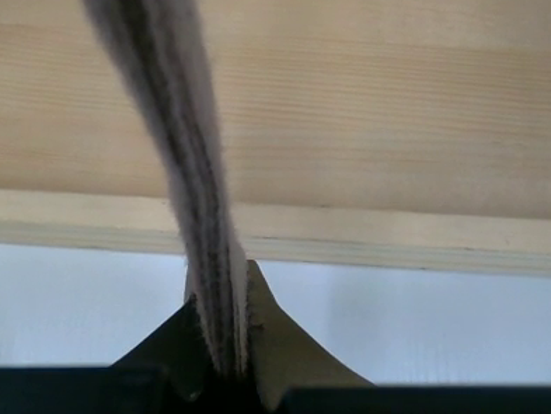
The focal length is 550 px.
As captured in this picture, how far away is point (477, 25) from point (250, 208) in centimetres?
19.7

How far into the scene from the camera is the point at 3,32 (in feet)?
1.065

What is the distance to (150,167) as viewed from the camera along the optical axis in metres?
0.305

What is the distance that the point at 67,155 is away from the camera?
30.4 centimetres

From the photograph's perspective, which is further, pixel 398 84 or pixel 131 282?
pixel 398 84

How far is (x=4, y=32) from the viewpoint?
32.5 cm

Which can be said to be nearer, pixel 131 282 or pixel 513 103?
pixel 131 282

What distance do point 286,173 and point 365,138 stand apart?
0.050 metres

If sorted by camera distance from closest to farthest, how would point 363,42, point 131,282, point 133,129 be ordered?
point 131,282
point 133,129
point 363,42

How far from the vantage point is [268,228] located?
0.249m

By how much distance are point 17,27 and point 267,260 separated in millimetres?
212

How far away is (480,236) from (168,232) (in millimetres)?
141

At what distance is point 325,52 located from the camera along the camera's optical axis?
0.332 m

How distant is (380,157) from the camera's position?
31.4 centimetres

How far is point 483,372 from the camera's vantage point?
0.286m

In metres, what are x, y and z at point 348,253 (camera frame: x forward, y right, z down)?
(0.270, 0.035, 0.022)

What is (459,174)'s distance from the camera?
1.028 ft

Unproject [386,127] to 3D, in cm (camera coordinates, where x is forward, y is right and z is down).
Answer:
(32.0, 6.3, -4.6)

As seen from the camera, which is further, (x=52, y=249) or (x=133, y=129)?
(x=133, y=129)

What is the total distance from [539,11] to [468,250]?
183mm

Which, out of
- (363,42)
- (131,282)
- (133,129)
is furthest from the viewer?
(363,42)

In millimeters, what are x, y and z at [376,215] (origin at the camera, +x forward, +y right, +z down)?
(254, 45, 4)

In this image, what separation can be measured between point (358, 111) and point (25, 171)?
19.3cm
